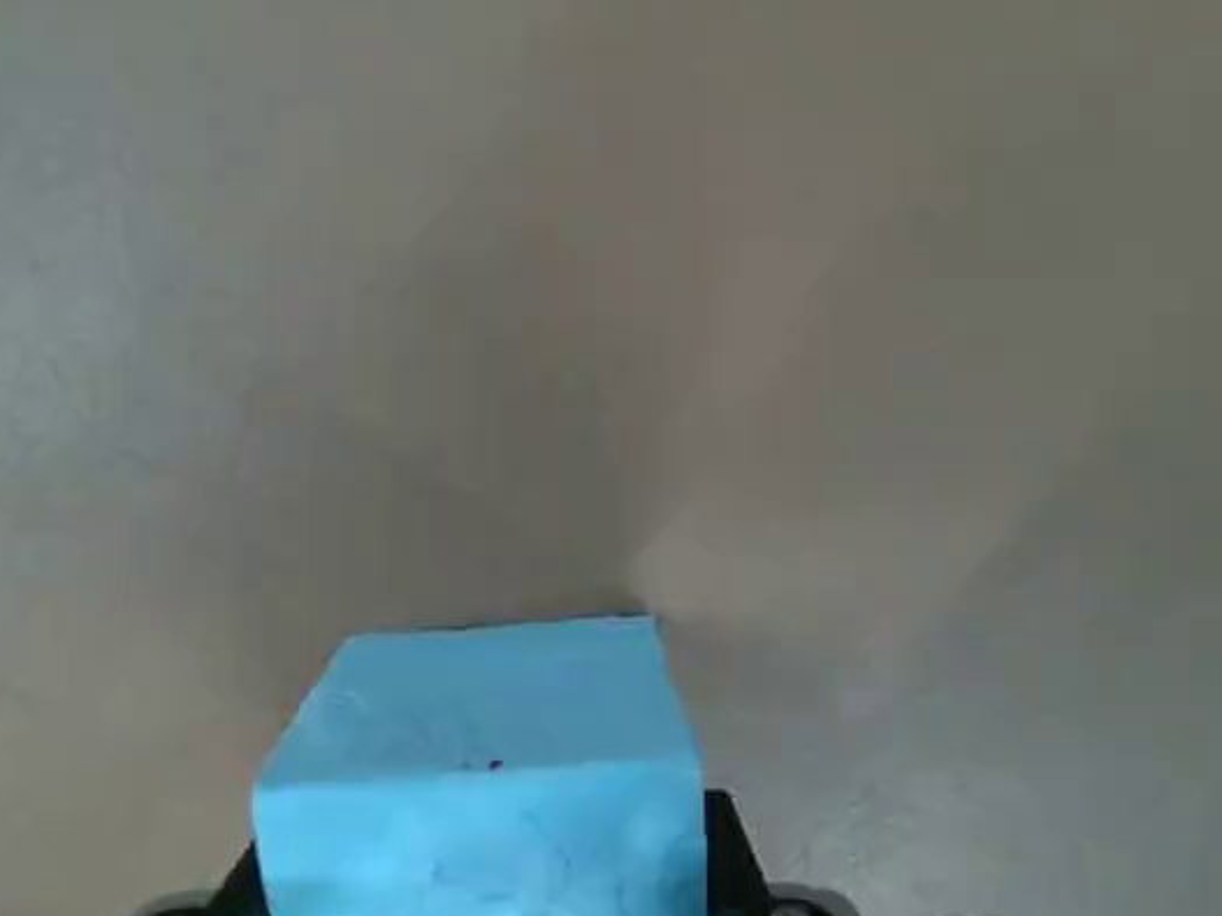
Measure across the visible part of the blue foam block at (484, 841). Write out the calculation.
Actual span ≈ 5.8 cm
Edges: (257, 851), (702, 833)
Apparent span = sqrt((702 - 257)^2 + (851 - 833)^2) = 445 px
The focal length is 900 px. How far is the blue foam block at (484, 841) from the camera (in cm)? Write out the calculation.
Depth = focal length * actual span / apparent span = 900 * 5.8 / 445 = 11.7 cm
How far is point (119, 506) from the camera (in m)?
0.166
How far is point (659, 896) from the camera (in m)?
0.119
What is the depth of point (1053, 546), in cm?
17.1
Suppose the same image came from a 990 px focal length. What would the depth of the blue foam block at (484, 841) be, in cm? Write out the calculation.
Depth = focal length * actual span / apparent span = 990 * 5.8 / 445 = 12.9 cm
